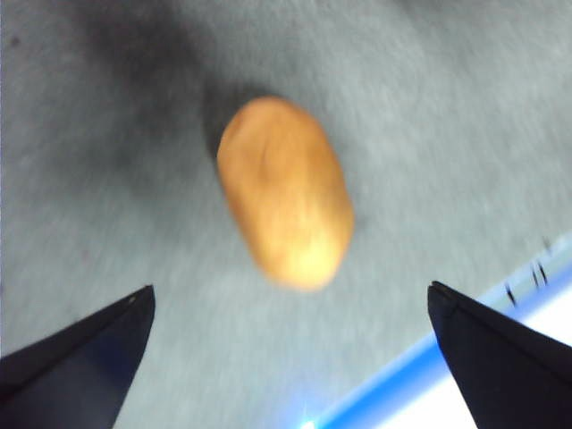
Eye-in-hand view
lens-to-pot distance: Pot not visible
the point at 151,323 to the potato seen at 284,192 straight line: 7.6 cm
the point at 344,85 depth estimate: 23.9 cm
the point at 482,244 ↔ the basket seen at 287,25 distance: Basket not visible
